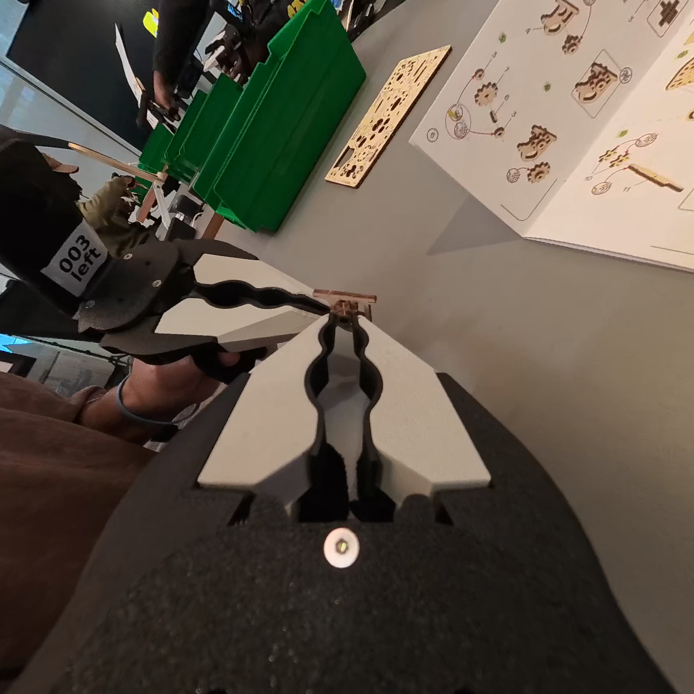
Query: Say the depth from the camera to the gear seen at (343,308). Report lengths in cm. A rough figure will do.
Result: Depth: 15 centimeters.
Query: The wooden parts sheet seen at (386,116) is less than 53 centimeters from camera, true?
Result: Yep
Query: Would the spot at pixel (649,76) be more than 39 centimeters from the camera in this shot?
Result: Nope
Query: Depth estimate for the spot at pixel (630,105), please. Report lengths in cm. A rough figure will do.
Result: Its depth is about 16 centimeters.
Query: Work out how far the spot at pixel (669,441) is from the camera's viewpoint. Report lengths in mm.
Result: The camera is 111 millimeters from the spot at pixel (669,441).
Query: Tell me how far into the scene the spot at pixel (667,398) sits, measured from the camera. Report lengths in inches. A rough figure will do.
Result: 5 inches from the camera.
